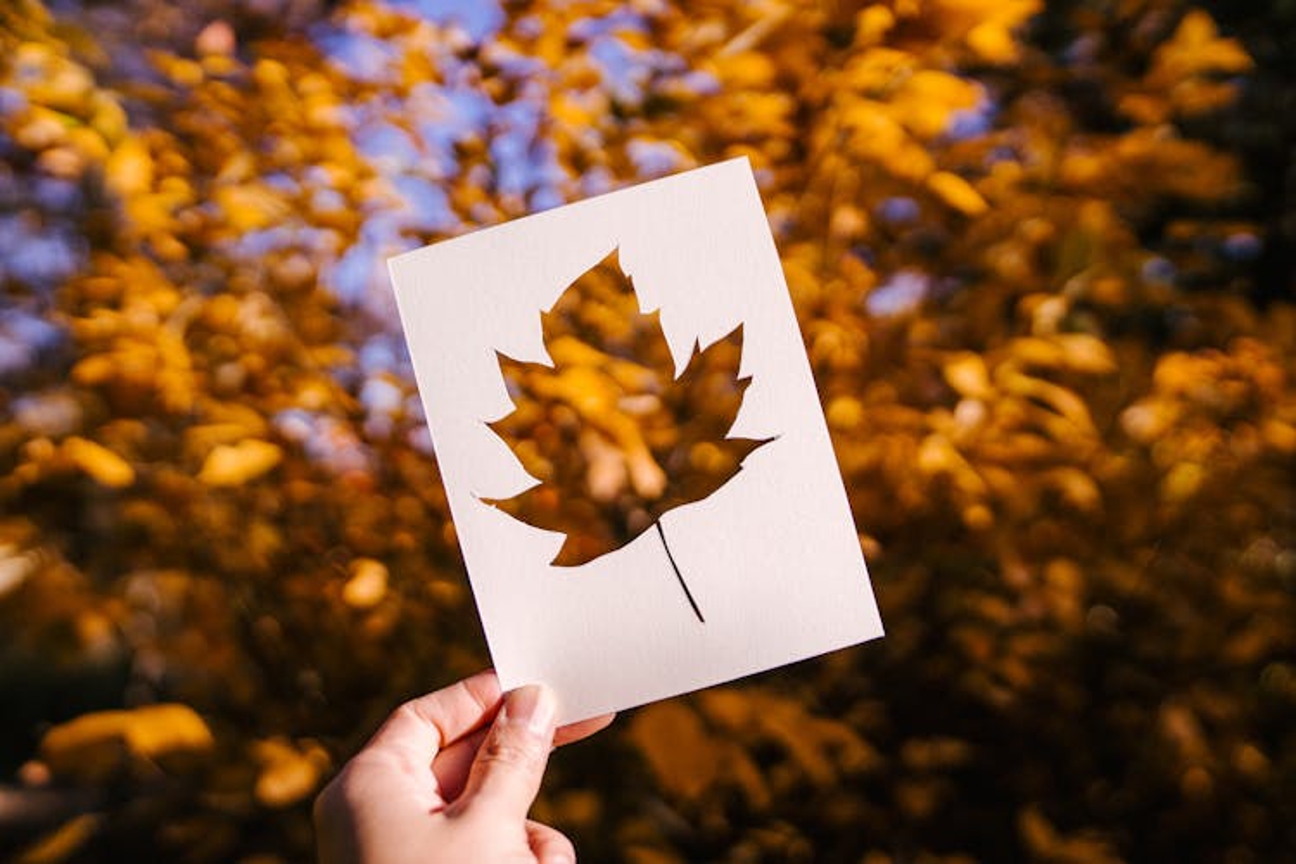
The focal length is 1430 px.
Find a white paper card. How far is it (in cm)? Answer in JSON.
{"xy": [721, 538], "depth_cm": 44.2}
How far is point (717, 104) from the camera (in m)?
0.60
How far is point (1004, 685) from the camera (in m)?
0.63
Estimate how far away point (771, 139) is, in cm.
61.7
